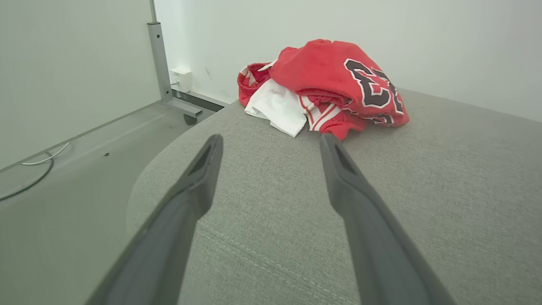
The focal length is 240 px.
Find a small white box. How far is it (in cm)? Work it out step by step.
Pixel: (182, 75)
Edge pixels: (181, 67), (182, 91)
Size in the image = √((182 - 181)² + (91 - 67)²) = 24 px
Actual size ≈ 10.7 cm
Distance from the camera = focal length · actual size / size in the image = 240 · 10.7 / 24 = 107.0 cm
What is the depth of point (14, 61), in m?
0.602
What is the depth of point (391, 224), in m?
0.067
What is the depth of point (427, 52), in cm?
62.4
